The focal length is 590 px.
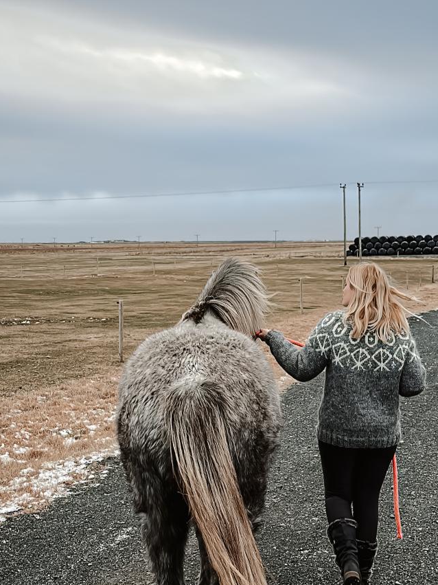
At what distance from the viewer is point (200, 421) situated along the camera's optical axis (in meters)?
2.82

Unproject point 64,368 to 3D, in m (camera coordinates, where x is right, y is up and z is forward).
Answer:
(-3.37, -1.66, 12.95)

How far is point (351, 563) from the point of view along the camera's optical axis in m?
3.56

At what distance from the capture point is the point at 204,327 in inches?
147

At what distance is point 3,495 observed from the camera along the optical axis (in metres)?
5.77

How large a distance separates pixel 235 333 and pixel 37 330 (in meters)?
17.2

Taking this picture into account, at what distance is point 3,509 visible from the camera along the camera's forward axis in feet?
17.9

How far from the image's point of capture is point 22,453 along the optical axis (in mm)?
7127

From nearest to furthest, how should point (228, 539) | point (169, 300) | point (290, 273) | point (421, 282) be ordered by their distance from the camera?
point (228, 539) → point (169, 300) → point (421, 282) → point (290, 273)

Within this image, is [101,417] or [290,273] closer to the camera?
[101,417]

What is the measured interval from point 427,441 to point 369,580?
358 centimetres

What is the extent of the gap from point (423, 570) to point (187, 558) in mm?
1796

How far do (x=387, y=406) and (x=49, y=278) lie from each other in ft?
148

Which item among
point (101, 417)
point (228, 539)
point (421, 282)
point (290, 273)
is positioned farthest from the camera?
point (290, 273)

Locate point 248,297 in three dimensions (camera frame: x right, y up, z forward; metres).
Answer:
(0.21, -0.04, 4.21)

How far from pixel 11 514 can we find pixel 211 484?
3387mm

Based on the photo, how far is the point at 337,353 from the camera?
3.72m

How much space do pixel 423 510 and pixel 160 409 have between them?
11.1ft

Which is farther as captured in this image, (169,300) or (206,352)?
(169,300)

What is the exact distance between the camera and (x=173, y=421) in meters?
2.85

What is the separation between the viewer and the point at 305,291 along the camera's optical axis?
3460cm

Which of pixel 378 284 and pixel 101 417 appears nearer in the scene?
pixel 378 284

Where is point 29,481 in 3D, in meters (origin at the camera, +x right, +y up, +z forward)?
(-1.99, -1.99, 6.16)
